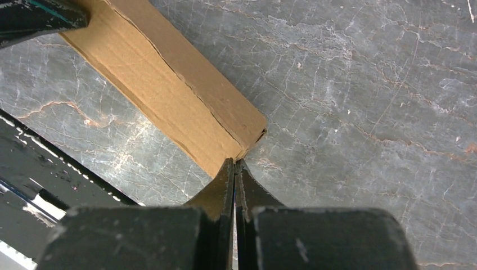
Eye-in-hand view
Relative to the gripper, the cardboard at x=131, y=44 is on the left.
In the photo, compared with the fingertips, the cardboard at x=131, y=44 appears higher.
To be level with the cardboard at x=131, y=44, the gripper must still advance 0.073 metres.
